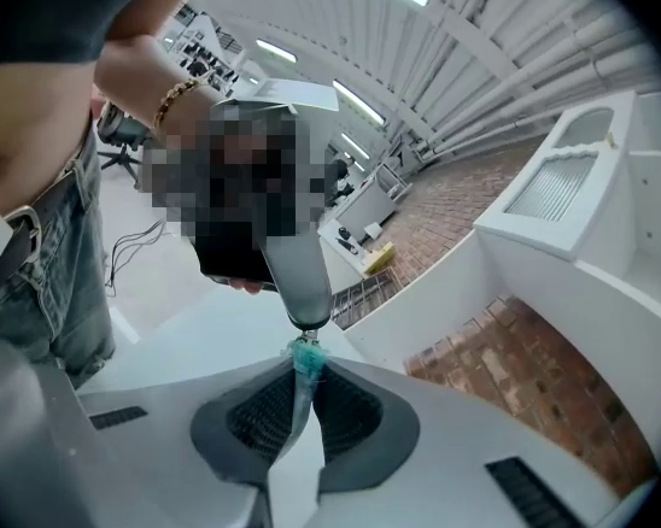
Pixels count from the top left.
### Checking: how far is the spot at pixel (433,238) from my camera right now? Answer in centimetres.
123.1

### Figure out whether the spot at pixel (237,105) or the spot at pixel (455,183) is nearer the camera.
spot at pixel (237,105)

### Looking at this photo, what's the depth of the spot at pixel (454,154)? Answer in centimetres.
204.4

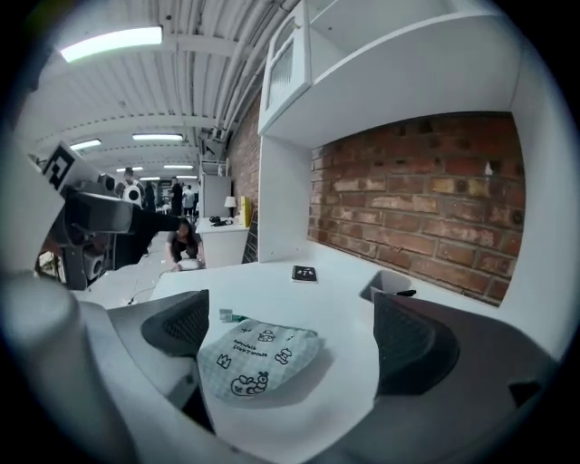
### Checking: how far is the spot at pixel (258,323) from my camera right now? Answer in centimetres.
21.4

### Figure out whether the spot at pixel (214,136) or the spot at pixel (191,178) is nearer the camera.
spot at pixel (214,136)

### Looking at this photo, what's the depth of the spot at pixel (173,148)? Answer in centimetres.
295.5

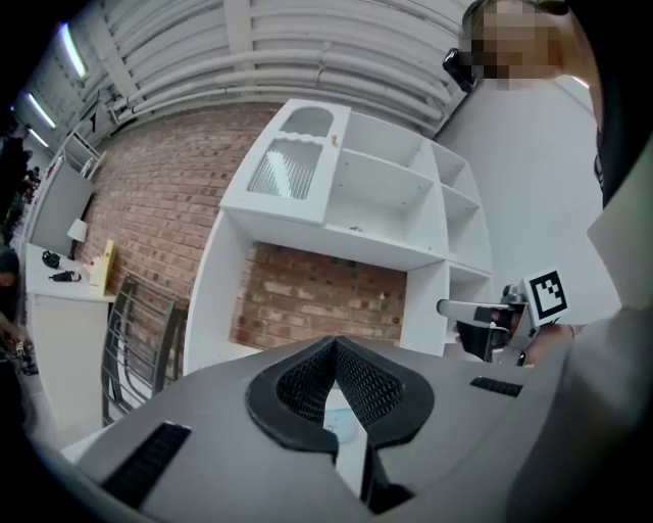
### Checking: how far is the spot at pixel (361,268) from my camera right now? Answer in centimetres.
71.4

### Figure out whether the spot at pixel (451,316) or the spot at pixel (230,144) is nearer the camera.
spot at pixel (451,316)

### Looking at this photo, what's the depth of the spot at pixel (208,198)? Answer in centimetres.
68.7

